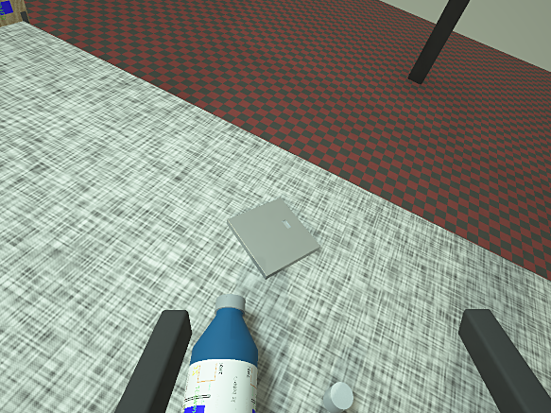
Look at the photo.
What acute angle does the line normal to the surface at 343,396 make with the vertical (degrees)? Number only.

0

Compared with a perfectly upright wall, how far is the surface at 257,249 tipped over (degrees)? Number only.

90

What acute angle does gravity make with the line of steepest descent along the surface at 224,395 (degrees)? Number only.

89

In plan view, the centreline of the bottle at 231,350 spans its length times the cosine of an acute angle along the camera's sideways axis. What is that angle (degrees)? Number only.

89

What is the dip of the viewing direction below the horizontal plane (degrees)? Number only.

49

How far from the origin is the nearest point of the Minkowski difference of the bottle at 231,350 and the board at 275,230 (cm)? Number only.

5.3

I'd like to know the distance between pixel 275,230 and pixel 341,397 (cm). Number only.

20.3

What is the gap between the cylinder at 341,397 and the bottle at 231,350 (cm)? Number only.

7.2

